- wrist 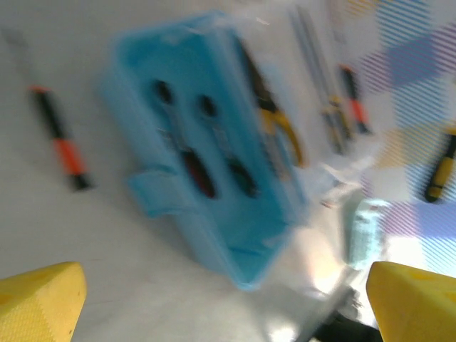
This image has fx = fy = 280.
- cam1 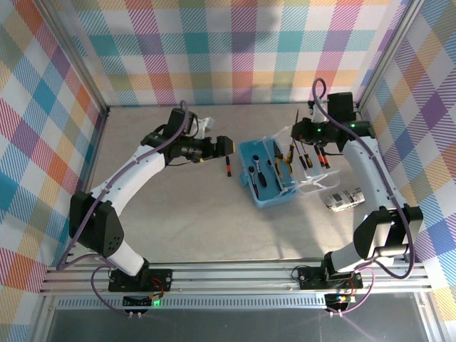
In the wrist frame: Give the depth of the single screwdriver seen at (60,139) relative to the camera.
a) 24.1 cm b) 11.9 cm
a
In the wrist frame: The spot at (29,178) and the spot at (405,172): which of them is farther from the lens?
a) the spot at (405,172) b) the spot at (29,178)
a
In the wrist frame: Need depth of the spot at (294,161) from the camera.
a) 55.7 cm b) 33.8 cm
b
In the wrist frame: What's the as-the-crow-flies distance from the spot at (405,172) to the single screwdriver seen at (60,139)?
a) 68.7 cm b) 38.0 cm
a
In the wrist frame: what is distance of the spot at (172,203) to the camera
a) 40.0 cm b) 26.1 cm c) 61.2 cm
b
